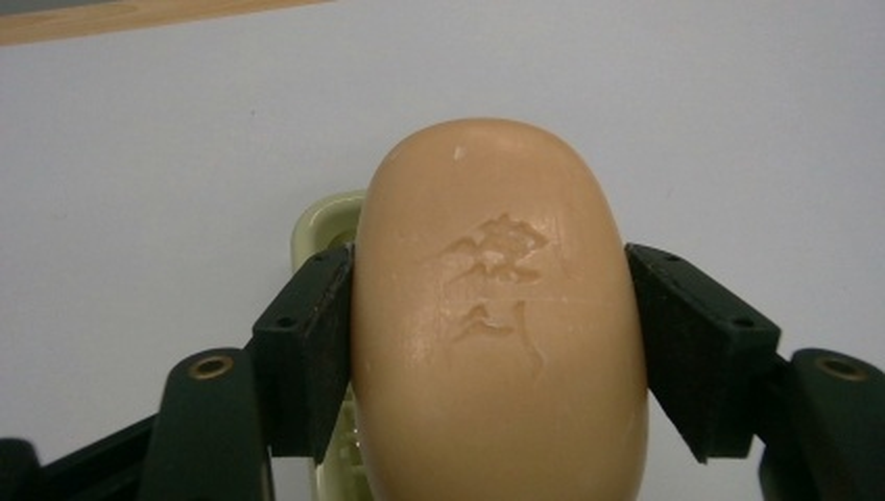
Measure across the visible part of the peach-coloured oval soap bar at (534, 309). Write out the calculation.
Physical span ≈ 5.2 cm
Endpoints: (353, 309), (635, 309)
Apparent span = 635 - 353 = 282 px
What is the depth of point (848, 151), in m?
0.23
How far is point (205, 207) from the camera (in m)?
0.20
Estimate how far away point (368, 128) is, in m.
0.23
